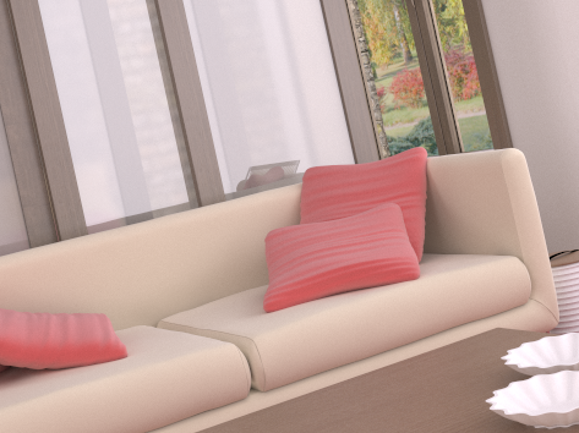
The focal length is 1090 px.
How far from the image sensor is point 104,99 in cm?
397

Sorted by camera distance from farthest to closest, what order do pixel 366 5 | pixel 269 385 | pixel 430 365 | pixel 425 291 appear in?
pixel 366 5, pixel 425 291, pixel 269 385, pixel 430 365

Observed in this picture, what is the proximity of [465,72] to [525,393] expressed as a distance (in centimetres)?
424

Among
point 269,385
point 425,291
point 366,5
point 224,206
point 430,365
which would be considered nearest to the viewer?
point 430,365

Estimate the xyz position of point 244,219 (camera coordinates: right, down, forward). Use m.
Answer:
(-0.16, 0.01, 3.88)

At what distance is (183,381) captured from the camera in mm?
2900

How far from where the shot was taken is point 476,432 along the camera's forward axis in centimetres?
195

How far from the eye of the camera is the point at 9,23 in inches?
151

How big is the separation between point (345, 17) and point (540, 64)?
1.14 m

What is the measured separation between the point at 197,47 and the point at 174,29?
0.38 ft

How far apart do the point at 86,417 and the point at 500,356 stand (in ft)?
3.46

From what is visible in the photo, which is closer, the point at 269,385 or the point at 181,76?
the point at 269,385

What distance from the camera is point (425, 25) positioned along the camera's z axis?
6259 millimetres

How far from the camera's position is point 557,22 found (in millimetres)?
4863

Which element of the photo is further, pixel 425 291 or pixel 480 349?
pixel 425 291

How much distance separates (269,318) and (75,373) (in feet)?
1.93

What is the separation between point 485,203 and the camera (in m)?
3.57

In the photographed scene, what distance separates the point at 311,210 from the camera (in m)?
3.88

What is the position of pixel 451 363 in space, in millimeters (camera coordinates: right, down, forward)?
(357, 323, 2449)

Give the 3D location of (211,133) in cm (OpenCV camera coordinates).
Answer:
(-30, -31, 409)

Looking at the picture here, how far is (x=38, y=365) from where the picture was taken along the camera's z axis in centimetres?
304

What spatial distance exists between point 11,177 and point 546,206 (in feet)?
8.58

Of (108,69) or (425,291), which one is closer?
(425,291)
